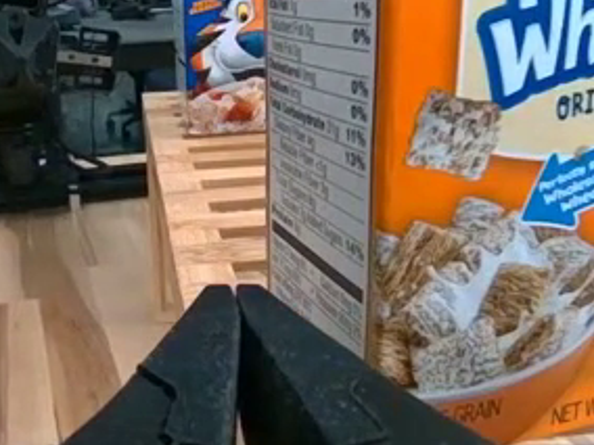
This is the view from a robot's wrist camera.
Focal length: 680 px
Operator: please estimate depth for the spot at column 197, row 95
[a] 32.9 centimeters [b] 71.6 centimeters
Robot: a
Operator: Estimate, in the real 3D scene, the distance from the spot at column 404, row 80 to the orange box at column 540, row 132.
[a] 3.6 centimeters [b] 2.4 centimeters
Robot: b
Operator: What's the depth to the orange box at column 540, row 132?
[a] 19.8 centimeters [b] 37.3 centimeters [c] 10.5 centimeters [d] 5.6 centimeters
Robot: c
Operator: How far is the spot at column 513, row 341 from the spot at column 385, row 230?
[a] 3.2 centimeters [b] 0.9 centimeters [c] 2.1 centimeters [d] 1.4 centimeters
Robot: a
